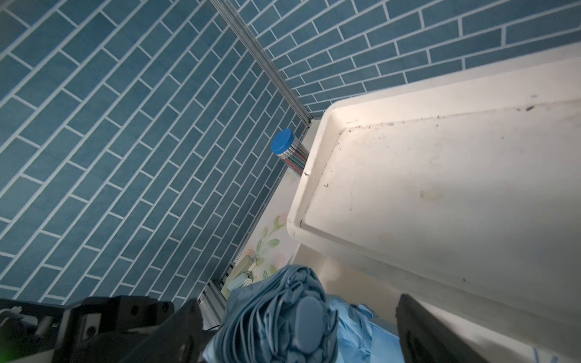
**Give me the range from the camera to the point at <318, 172>. Give it in cm. Use a full sentence.**
The camera is separated from the point at <318, 172> by 30.2 cm.

**Depth to the point at <174, 153>, please. Give it in cm. Use a full sentence.**
The z-distance from the camera to the point at <174, 153> is 61.2 cm.

**How far away from the viewer does the point at <234, 14> sit, in cm? Use a full sentence.**
From where the picture was taken, the point at <234, 14> is about 64.4 cm away.

**Estimate the camera's range to the point at <392, 55>. Give it in cm. Use a full sentence.**
The camera is separated from the point at <392, 55> by 53.4 cm.

